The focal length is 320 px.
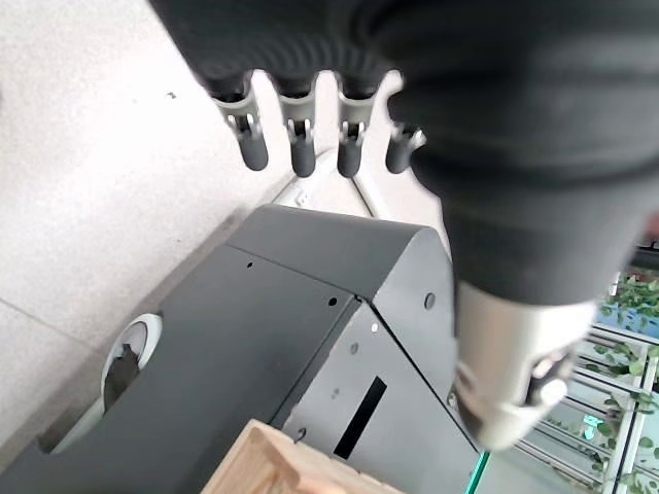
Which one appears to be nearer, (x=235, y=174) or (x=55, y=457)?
(x=55, y=457)

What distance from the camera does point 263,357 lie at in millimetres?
323

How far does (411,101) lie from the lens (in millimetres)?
61

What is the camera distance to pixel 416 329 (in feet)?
1.229

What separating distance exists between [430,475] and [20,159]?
0.731 meters

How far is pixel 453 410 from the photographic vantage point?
19.41 inches

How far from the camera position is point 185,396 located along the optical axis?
34.1 cm

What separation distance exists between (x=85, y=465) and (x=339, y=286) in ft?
1.124

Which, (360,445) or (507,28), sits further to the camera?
(360,445)

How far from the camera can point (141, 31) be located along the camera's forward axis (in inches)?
20.31

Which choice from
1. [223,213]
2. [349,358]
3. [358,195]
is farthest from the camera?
[358,195]

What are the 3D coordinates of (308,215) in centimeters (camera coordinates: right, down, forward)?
(-4.3, -7.5, 48.6)

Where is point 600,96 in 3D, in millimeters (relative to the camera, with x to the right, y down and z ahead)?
(35, -22, 43)

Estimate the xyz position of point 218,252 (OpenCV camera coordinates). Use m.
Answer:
(-0.203, -0.021, 0.553)

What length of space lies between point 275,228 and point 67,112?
1.123 feet

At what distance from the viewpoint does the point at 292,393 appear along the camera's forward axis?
0.274 m

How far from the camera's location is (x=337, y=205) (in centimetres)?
82.6

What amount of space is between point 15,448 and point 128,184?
0.439 meters

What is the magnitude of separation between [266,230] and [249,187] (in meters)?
0.212

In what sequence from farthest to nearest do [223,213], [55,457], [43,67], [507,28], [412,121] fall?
[223,213] → [43,67] → [55,457] → [412,121] → [507,28]

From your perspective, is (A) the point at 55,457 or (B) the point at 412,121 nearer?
(B) the point at 412,121

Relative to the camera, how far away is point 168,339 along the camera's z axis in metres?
0.438

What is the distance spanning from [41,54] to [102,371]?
48.4 cm
